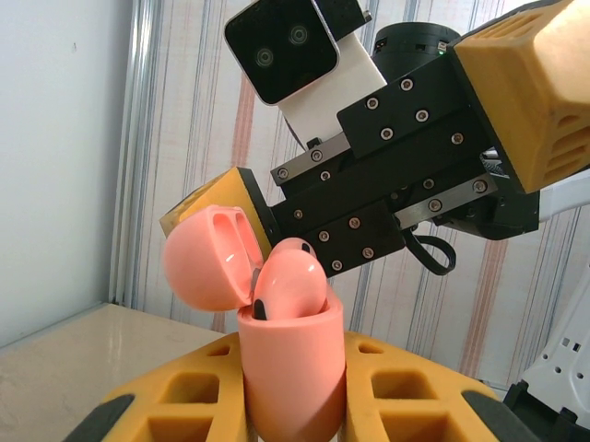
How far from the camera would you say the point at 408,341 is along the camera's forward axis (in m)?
0.717

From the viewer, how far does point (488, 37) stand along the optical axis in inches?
4.32

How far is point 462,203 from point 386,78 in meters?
0.107

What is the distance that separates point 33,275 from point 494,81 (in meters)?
0.832

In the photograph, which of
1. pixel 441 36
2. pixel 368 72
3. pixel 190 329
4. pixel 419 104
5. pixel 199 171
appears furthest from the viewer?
pixel 199 171

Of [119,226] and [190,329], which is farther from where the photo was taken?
[119,226]

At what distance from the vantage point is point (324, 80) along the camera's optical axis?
17.5 centimetres

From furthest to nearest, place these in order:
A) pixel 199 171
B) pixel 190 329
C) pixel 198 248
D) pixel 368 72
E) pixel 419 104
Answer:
1. pixel 199 171
2. pixel 190 329
3. pixel 368 72
4. pixel 419 104
5. pixel 198 248

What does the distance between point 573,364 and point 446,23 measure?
0.584 m

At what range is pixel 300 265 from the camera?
72mm

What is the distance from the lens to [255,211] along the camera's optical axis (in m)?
0.159

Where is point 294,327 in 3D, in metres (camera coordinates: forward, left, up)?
(0.063, -0.001, -0.019)

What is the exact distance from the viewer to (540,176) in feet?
0.348

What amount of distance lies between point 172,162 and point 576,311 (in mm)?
741

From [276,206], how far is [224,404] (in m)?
0.124

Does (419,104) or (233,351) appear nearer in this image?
(233,351)

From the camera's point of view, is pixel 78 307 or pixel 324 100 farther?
pixel 78 307

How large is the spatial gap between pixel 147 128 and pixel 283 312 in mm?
833

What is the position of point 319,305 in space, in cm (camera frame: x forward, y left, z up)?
(7.2, -0.6, -1.7)

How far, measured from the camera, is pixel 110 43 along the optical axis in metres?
0.770

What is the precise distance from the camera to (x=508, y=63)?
0.085 metres

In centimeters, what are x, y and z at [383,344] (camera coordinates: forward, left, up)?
(8.1, -2.1, -2.8)

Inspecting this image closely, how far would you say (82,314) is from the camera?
28.51 inches
